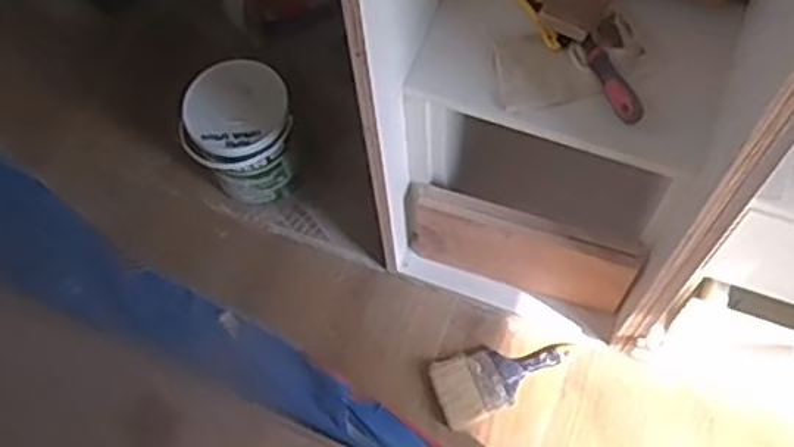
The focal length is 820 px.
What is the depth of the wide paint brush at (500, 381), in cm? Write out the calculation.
Edge pixels: (435, 394), (575, 349)
True size across the view ≈ 23.9 cm
Size in pixels = √((575 - 435)² + (394 - 349)²) = 147 px
Depth = focal length · true size / size in pixels = 820 · 23.9 / 147 = 133.3 cm
